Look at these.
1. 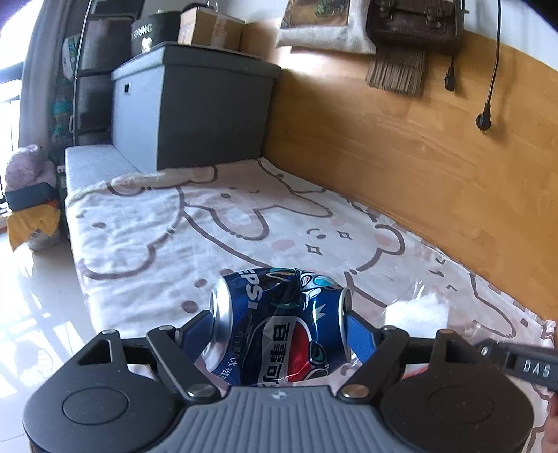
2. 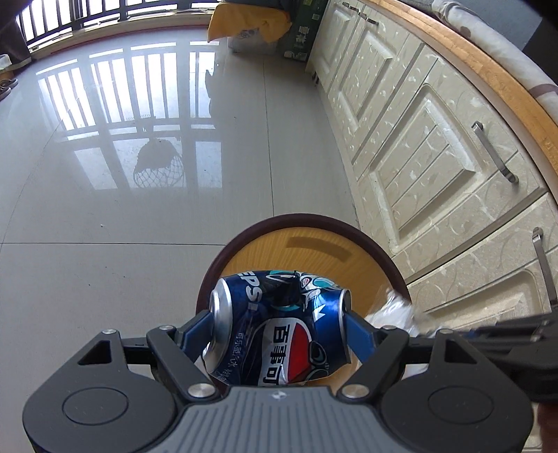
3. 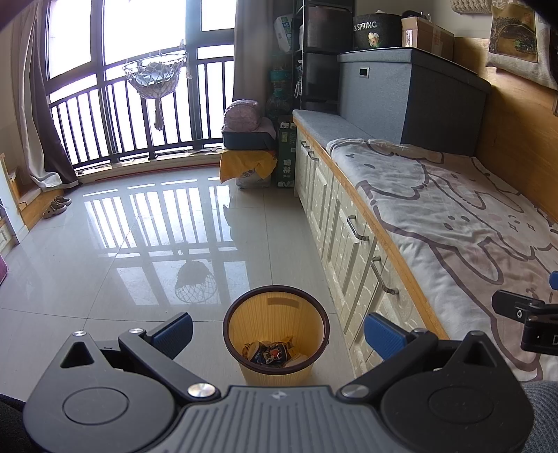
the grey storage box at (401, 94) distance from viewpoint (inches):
25
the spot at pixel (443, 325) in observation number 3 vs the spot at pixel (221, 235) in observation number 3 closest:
spot at pixel (443, 325) in observation number 3
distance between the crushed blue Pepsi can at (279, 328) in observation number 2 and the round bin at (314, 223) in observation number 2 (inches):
8
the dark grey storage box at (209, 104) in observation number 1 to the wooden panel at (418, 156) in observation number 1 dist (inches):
21
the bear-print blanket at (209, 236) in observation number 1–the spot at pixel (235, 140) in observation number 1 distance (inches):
16
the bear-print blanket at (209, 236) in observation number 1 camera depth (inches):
17
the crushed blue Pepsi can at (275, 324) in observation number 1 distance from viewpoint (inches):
5
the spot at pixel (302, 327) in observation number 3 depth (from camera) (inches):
28
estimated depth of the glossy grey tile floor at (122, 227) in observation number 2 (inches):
21
